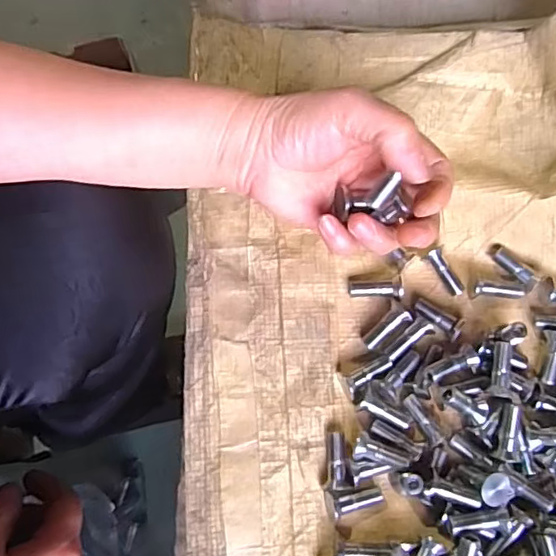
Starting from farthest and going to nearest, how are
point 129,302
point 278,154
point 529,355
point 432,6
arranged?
point 432,6
point 529,355
point 129,302
point 278,154

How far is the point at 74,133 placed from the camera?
28.8cm

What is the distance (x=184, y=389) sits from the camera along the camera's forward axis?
1.194ft

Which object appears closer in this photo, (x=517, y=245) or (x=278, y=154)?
(x=278, y=154)

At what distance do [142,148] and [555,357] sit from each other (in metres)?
0.28

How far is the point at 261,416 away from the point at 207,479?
0.165 ft

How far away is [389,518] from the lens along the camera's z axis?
347mm

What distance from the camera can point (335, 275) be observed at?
0.38 metres

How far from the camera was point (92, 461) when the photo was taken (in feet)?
2.20

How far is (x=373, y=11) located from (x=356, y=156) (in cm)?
20.8

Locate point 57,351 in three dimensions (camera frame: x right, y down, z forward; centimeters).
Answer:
(-12.1, 4.1, 32.3)

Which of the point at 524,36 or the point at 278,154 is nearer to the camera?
the point at 278,154

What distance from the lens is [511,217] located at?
36.5cm

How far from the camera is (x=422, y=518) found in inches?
13.65

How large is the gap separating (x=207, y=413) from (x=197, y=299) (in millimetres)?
73

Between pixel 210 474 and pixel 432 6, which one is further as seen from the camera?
pixel 432 6

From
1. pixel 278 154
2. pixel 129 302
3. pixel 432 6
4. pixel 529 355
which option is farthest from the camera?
pixel 432 6

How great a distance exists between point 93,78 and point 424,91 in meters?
0.21

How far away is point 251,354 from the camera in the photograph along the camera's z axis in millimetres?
363

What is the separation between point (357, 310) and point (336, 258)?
3.8cm

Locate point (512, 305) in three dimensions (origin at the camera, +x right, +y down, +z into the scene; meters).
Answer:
(0.161, 0.019, 0.377)

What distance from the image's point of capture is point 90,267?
1.009 feet

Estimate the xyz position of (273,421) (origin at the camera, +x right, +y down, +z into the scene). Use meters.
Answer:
(-0.002, 0.090, 0.353)
